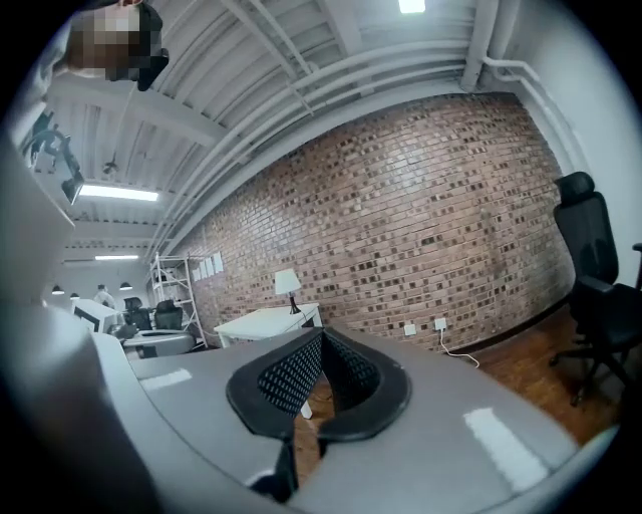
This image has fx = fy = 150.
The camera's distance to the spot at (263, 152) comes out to 1.63 m.
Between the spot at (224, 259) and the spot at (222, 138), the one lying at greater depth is the spot at (224, 259).
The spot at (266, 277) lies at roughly 1.61 m from the camera.
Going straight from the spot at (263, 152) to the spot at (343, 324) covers 2.16 m.
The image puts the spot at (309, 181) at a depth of 1.40 m.
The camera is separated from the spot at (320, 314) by 1.36 m.
